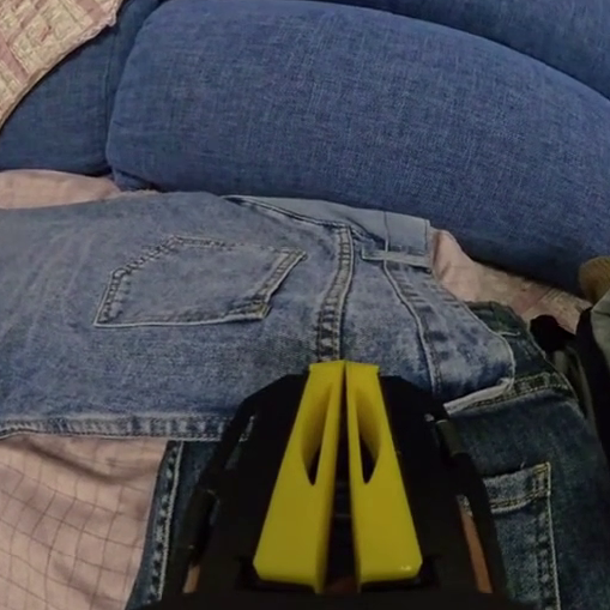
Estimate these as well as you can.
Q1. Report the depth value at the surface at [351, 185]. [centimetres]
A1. Looks like 84.9 centimeters.

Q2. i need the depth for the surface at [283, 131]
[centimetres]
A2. Roughly 82.4 centimeters from the viewpoint.

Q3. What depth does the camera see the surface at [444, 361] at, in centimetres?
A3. 36.1 centimeters from the camera.

